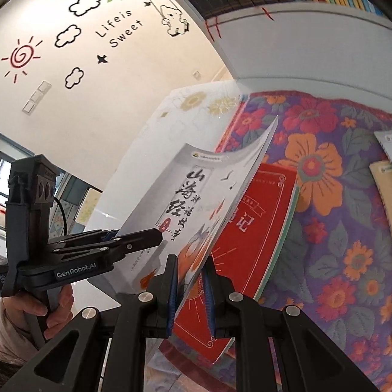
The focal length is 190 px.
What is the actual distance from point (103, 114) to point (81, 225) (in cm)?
88.1

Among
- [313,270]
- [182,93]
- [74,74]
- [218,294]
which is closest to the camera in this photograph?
[218,294]

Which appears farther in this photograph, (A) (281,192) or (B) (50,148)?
(B) (50,148)

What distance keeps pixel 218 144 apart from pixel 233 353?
12.86 inches

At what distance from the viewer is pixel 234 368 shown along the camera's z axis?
145 mm

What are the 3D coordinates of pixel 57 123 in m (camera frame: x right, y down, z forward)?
(-0.931, -0.531, 0.945)

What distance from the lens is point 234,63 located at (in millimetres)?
377

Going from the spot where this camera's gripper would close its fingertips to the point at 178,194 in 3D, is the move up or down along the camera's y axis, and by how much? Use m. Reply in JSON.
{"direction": "up", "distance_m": 0.050}

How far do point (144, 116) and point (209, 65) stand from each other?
43.08 inches

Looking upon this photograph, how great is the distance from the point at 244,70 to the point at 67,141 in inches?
47.46

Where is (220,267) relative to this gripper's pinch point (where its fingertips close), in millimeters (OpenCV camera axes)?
(30, 24, 53)

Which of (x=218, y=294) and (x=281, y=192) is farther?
(x=281, y=192)

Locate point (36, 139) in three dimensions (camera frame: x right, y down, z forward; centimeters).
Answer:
(-105.0, -42.1, 86.2)

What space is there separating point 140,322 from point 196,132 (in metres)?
0.390

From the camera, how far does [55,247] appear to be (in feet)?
0.433

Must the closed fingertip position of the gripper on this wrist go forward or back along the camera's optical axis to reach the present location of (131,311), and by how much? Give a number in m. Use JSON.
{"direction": "back", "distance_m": 0.063}

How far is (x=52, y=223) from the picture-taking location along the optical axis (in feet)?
3.822

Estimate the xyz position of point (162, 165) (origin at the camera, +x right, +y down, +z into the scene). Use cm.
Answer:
(-7.4, -6.8, 40.9)

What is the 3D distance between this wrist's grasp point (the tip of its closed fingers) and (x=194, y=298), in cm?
8.0

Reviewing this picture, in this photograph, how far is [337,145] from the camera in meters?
0.199

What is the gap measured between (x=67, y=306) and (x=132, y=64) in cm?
164.9

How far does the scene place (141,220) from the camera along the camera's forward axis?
0.208 m

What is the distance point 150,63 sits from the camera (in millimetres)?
1288

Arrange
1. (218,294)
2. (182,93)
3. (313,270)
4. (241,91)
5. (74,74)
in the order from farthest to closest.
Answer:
(74,74) → (182,93) → (241,91) → (313,270) → (218,294)

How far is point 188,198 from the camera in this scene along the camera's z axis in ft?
0.689

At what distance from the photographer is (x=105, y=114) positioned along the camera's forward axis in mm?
1175

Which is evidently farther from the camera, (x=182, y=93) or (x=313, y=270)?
(x=182, y=93)
